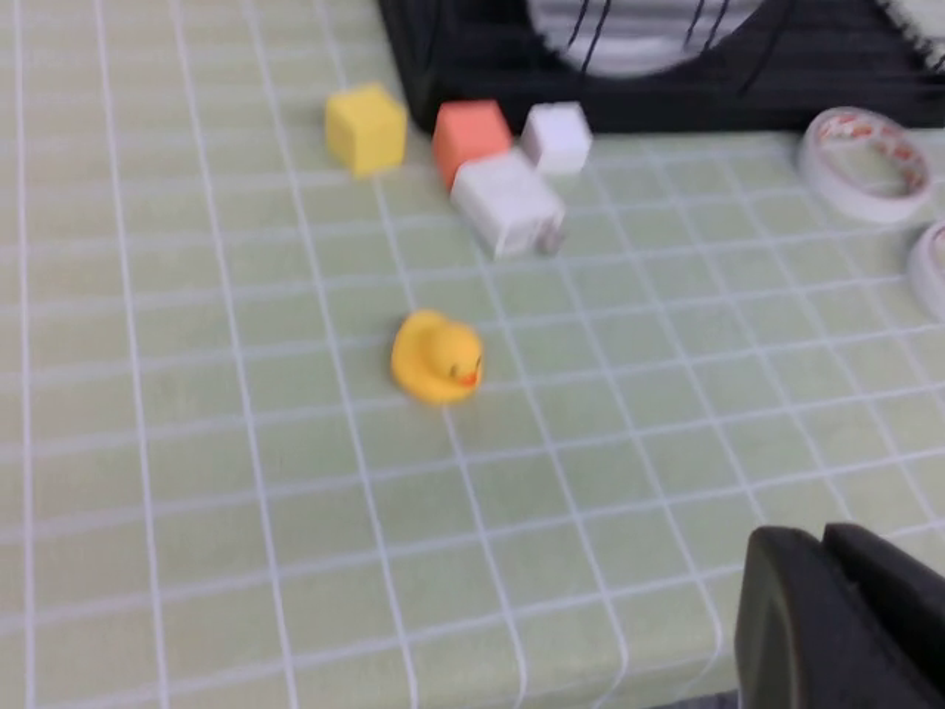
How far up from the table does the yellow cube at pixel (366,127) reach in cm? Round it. 4 cm
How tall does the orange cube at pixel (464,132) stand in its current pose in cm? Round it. 4 cm
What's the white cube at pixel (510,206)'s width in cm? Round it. 5 cm
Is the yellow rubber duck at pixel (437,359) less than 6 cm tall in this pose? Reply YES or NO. YES
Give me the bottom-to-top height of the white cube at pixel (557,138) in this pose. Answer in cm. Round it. 3 cm
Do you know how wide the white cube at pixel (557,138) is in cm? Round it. 4 cm
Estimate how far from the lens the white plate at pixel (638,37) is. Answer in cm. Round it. 59 cm
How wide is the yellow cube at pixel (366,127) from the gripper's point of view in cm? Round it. 5 cm
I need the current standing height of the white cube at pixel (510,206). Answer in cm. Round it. 3 cm
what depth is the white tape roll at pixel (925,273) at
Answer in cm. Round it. 56 cm
